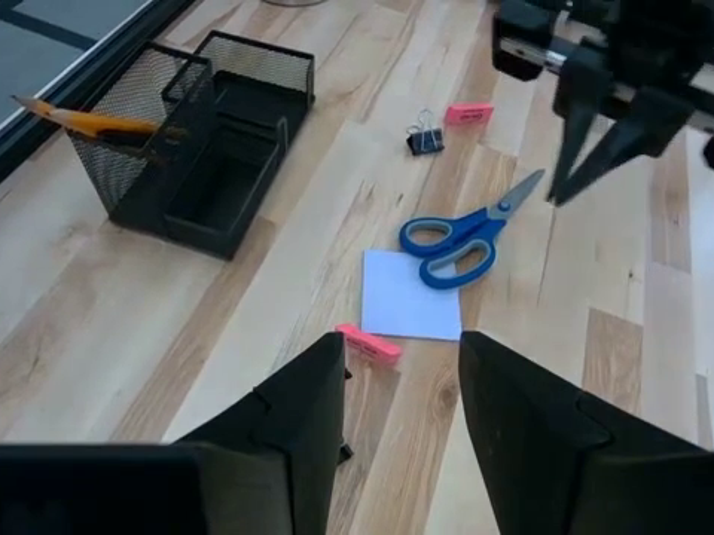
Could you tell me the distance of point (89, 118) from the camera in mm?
308

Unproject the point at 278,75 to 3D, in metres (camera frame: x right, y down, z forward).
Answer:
(-0.076, -0.188, 0.472)

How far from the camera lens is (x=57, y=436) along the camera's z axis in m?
0.299

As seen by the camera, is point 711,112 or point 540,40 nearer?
point 711,112

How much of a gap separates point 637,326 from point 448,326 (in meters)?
0.164

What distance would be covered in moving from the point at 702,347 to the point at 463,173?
25.2 cm

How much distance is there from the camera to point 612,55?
0.911 feet

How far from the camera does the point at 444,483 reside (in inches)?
12.25

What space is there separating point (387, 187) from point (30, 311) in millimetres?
296

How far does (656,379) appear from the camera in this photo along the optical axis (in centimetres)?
37.1

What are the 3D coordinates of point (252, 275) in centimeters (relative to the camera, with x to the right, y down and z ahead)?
(-8.1, 0.6, 37.5)

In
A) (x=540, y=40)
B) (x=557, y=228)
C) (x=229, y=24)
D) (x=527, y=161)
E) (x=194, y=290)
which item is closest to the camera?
(x=540, y=40)

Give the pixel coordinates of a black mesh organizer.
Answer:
(204, 141)

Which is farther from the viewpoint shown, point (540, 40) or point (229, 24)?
point (229, 24)

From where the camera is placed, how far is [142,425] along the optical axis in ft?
1.010

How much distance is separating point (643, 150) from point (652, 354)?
0.177 metres

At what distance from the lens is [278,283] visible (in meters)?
0.375

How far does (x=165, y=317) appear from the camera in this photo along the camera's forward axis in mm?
348
